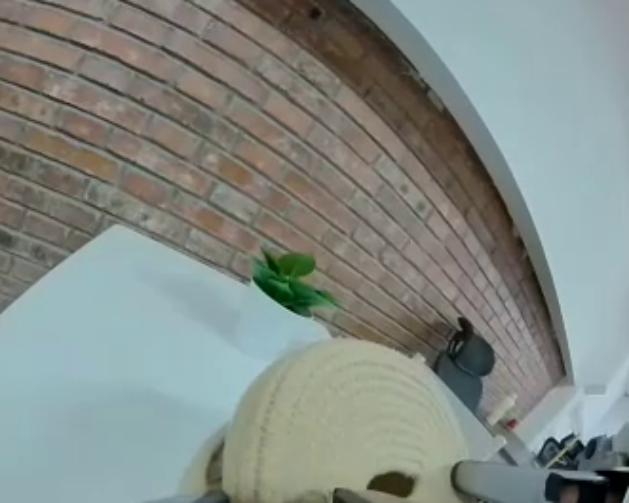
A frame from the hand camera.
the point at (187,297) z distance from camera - 45.6 cm
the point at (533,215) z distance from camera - 88.9 cm
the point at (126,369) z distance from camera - 23.0 cm
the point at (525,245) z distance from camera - 105.8 cm
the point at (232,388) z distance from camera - 30.7 cm
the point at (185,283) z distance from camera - 49.9 cm
